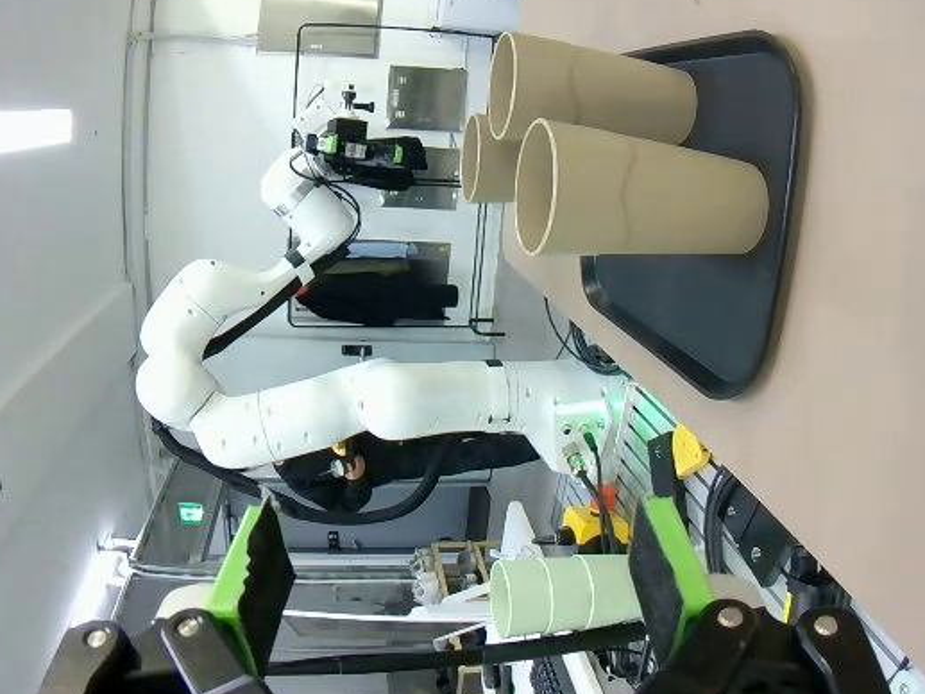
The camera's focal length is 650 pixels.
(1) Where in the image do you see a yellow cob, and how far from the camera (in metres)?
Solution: No yellow cob in this image.
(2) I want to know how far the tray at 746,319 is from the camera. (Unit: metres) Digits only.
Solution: 0.417
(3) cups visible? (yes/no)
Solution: Yes.
